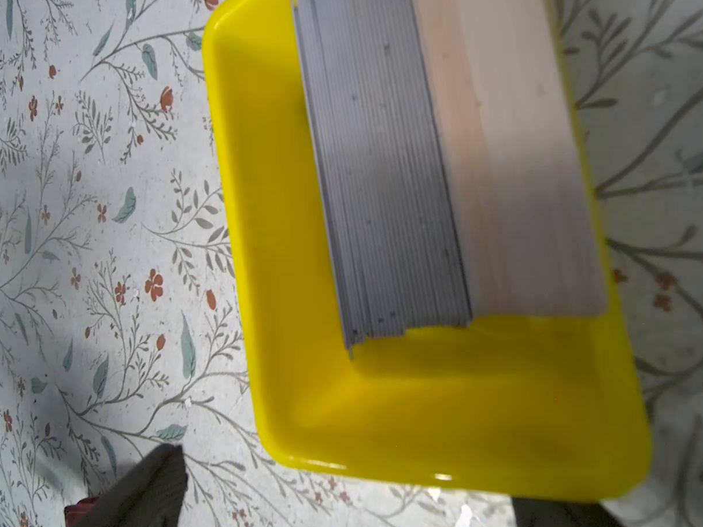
Needed: the hand-frame displacement taking the fingertips to the cards. -> Measured from the fingertips in the gripper frame, the cards lies 0.006 meters to the right, 0.068 meters up and 0.025 meters forward.
Please estimate how far the pale wooden block lies ahead of the gripper tips along its pointing axis. -> The remaining forward travel before the fingers are even with the pale wooden block is 0.015 meters.
In the camera's picture, would you move the gripper up or down to point at the pale wooden block? -> In this camera frame, the fingers aim at the pale wooden block once they move up.
how much left or right till im lined up with the pale wooden block -> The horizontal offset in the image from the tool tip to the pale wooden block is 0.026 meters to the right.
